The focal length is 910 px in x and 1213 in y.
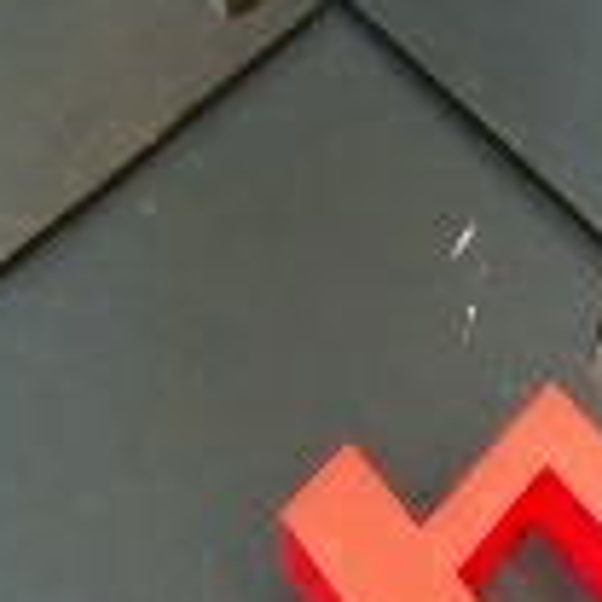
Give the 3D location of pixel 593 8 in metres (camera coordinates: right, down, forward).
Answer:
(0.121, -0.091, 0.366)

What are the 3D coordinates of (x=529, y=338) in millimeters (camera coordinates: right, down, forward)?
(89, 11, 348)

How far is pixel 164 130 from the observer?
0.401m

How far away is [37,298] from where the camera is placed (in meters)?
0.371

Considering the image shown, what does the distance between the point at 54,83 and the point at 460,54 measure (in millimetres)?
173

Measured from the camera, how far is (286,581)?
308mm

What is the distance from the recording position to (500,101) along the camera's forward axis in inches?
15.35

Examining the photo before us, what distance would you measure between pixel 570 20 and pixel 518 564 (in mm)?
174

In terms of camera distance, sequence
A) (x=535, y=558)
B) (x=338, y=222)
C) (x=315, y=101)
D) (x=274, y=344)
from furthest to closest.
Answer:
1. (x=315, y=101)
2. (x=338, y=222)
3. (x=274, y=344)
4. (x=535, y=558)

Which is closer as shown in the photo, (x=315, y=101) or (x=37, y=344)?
(x=37, y=344)

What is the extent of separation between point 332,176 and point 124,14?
102 millimetres

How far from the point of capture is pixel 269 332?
35.7 cm

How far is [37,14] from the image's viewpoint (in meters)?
0.373

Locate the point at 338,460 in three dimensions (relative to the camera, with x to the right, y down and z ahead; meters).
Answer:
(0.013, 0.039, 0.294)

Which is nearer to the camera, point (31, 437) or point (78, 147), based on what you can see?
point (31, 437)

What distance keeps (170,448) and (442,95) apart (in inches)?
6.95

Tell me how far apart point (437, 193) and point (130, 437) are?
0.148 meters

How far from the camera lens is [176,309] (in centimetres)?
36.4

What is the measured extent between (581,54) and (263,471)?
0.600ft

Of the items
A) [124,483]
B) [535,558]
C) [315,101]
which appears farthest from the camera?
[315,101]

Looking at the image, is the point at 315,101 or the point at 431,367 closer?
the point at 431,367

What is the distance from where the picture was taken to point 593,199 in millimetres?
365

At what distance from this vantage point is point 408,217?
38.1 cm
